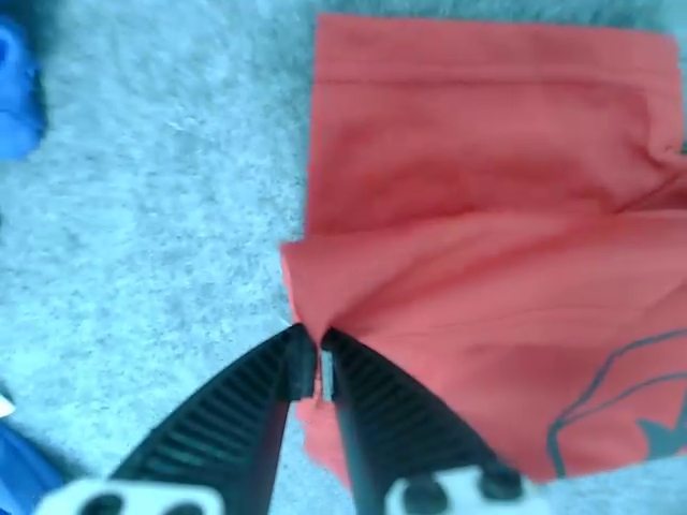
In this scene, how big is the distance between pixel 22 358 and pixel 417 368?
0.477ft

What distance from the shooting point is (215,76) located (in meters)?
0.149

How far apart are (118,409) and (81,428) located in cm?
1.5

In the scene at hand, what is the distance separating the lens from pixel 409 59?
14.4cm

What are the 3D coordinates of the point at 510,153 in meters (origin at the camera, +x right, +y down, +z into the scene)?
(0.053, -0.030, 0.150)

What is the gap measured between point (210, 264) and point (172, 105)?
0.054m

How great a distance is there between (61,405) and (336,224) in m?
0.123

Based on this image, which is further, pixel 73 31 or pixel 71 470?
pixel 71 470

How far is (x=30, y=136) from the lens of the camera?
0.151 m

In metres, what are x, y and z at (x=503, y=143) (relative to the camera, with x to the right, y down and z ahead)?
(0.051, -0.034, 0.148)

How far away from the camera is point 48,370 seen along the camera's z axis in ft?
0.601

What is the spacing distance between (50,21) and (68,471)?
165 mm

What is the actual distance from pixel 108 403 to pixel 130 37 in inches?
5.06

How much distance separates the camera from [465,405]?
0.596ft

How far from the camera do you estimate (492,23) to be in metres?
0.145

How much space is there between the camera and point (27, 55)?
14.2 cm

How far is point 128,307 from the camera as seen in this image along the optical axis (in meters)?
0.178

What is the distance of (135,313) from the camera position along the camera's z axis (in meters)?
0.179

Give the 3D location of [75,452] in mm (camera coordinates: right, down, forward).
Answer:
(-100, 76, 189)
